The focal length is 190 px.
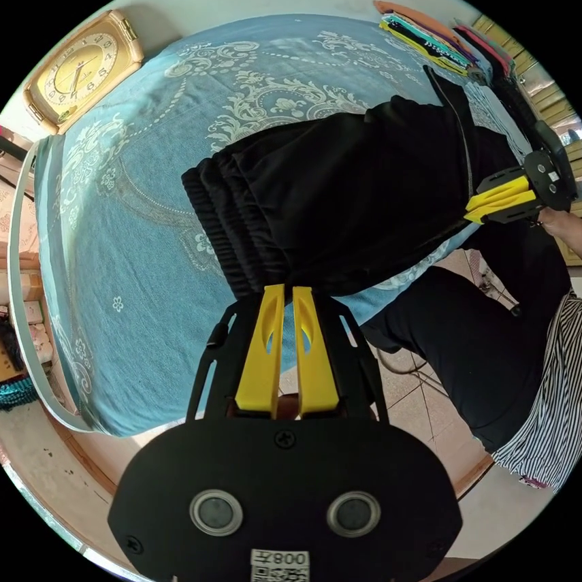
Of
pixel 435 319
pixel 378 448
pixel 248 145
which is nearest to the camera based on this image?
pixel 378 448

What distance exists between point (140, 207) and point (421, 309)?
0.48 meters

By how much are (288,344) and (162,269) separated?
8.05 inches

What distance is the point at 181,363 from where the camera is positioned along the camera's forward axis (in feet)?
0.77

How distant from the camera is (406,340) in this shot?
0.32 m

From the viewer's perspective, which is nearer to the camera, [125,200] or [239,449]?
[239,449]

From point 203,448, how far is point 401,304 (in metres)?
0.35

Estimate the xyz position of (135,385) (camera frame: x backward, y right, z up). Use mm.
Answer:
(-228, -257, -156)

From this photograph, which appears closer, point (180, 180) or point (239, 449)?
point (239, 449)

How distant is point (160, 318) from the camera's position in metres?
0.23

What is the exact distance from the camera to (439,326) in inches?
9.43

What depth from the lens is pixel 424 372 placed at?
91.6 cm

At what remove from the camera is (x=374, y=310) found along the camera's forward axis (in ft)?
0.86

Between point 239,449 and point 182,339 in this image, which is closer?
point 239,449

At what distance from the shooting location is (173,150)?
9.14 inches

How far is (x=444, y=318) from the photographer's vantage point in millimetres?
235

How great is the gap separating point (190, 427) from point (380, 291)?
263 mm

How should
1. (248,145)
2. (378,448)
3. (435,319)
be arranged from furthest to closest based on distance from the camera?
(435,319)
(248,145)
(378,448)

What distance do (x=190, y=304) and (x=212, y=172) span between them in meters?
0.17

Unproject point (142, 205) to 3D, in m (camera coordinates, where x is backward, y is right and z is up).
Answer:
(-0.230, -0.233, 0.137)

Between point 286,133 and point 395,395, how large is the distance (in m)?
1.25

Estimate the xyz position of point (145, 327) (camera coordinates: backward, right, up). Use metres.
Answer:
(-0.230, -0.214, -0.052)

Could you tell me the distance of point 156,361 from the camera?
232mm
